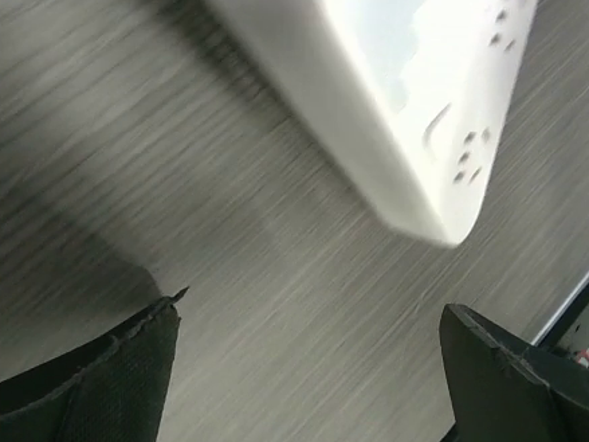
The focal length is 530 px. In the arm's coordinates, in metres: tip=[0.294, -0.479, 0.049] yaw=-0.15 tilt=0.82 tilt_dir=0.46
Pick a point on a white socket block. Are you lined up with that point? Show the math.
White socket block: pixel (387, 24)
Going straight down, the gripper lands at: (250, 268)
Gap right in the image ≈ 0.005 m
Gap up in the image ≈ 0.074 m
Image right, in the arm's axes = (cos(yaw), sin(yaw)) = (cos(-0.15), sin(-0.15)) = (0.989, -0.149)
Image up, in the arm's axes = (-sin(yaw), cos(yaw)) = (0.149, 0.989)
Move = gap right × image right + gap up × image up = 0.005 × (0.989, -0.149) + 0.074 × (0.149, 0.989) = (0.016, 0.072) m
New position = tip + move = (0.294, -0.479) + (0.016, 0.072) = (0.310, -0.407) m
Distance to move = √(0.016² + 0.072²) = 0.074 m
Lined up (within 0.02 m)? 0.074 ≥ 0.02, so no
